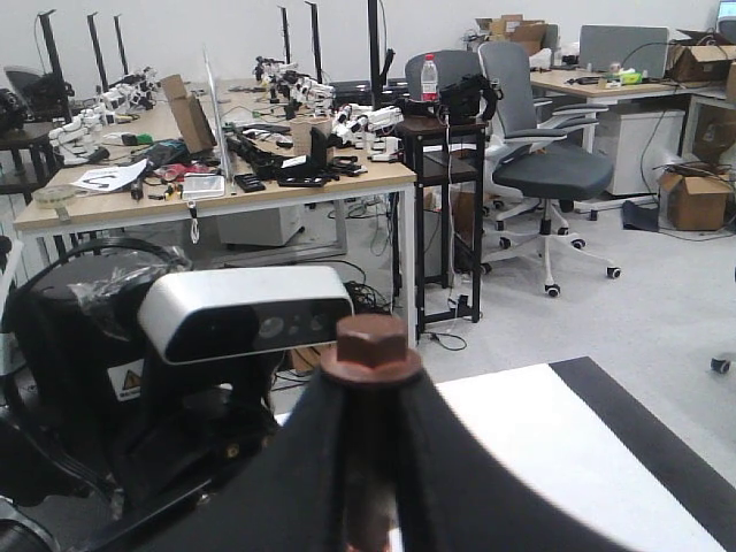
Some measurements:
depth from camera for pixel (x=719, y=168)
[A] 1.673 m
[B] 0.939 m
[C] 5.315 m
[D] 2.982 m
[D] 2.982 m
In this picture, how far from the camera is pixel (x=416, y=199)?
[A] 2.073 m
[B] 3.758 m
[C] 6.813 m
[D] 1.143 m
[A] 2.073 m
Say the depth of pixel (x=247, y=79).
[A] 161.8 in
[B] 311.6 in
[A] 161.8 in
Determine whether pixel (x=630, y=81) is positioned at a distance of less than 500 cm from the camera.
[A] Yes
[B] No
[A] Yes
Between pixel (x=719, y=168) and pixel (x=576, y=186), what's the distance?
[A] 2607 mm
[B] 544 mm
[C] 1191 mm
[C] 1191 mm
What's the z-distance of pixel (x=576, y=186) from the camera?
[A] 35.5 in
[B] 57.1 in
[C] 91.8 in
[C] 91.8 in
